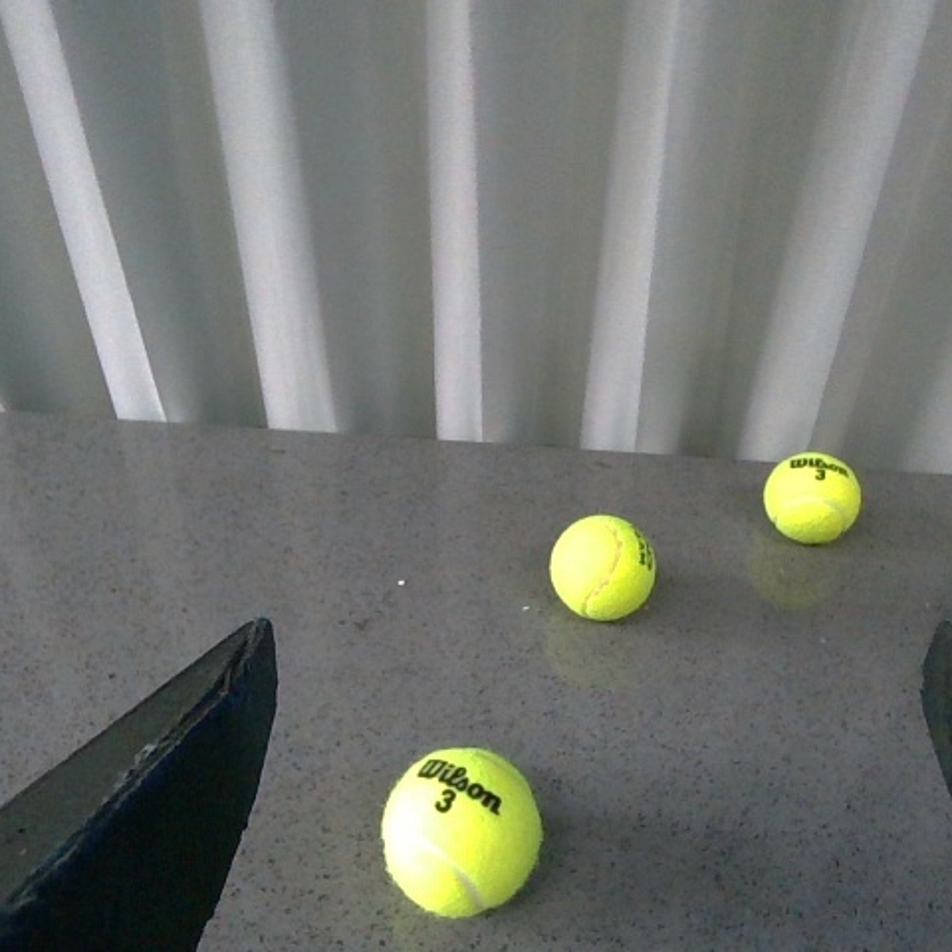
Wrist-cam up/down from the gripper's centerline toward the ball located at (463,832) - Down.
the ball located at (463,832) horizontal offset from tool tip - Left by 3.2cm.
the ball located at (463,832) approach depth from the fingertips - 12.6cm.
